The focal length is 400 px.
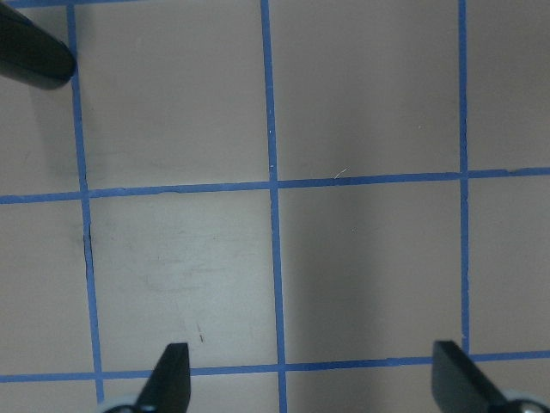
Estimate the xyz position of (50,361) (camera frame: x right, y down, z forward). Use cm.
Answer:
(-29.9, 20.4, 51.8)

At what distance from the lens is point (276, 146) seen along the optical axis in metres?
0.50

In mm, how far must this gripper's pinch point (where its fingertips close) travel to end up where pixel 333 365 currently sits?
392

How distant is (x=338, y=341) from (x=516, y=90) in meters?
0.39

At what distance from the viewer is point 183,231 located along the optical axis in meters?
0.51

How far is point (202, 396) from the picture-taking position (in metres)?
0.52

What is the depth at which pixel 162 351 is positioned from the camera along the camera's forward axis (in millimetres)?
517

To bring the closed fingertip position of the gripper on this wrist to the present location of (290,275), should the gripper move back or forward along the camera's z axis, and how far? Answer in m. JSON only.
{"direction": "forward", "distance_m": 0.349}

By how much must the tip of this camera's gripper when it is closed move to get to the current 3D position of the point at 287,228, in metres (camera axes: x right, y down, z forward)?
(-0.001, -0.030, 0.345)

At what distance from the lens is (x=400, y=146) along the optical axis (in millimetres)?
498

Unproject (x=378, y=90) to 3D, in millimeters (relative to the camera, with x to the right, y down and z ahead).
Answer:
(124, -143, 494)

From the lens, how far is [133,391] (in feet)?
1.71

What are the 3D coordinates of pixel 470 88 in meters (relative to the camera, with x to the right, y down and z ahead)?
(0.238, -0.146, 0.493)

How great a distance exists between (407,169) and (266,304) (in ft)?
0.81

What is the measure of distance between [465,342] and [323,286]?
0.652 ft

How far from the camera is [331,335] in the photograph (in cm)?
51.5

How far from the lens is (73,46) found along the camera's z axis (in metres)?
0.49

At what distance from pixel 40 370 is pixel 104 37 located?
0.44 metres

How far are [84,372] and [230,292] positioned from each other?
22.0 cm

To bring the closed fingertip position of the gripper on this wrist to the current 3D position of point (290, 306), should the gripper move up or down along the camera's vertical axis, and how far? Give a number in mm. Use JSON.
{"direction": "down", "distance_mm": 72}

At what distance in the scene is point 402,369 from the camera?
20.39 inches

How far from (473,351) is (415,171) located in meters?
0.25
